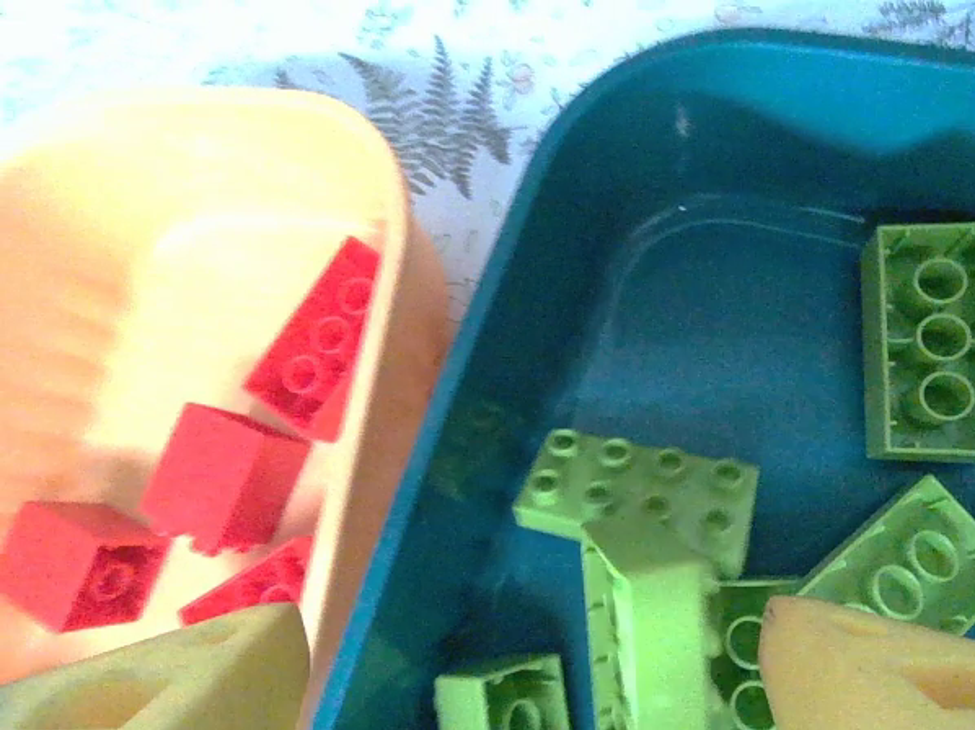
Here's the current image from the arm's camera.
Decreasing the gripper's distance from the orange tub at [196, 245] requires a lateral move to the left.
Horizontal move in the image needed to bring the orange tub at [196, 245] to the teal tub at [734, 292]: right.
